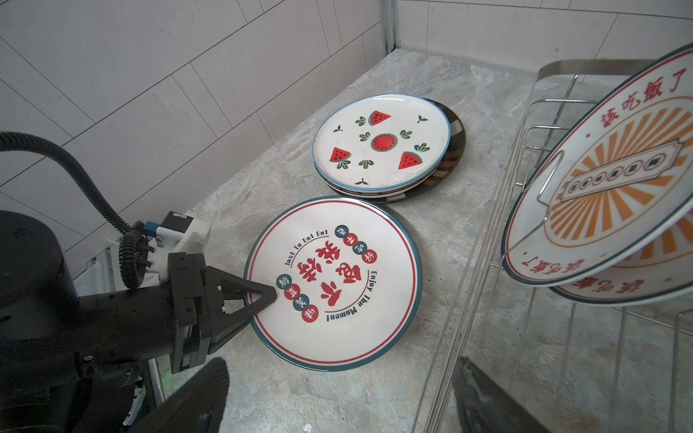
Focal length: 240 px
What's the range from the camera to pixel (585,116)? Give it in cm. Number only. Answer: 23.2
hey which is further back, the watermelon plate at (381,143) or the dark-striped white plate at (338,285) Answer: watermelon plate
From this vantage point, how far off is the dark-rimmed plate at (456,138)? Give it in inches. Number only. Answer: 13.8
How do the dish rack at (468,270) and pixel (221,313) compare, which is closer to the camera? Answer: pixel (221,313)
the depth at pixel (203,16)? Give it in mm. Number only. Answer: 396
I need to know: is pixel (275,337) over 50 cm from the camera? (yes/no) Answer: No.
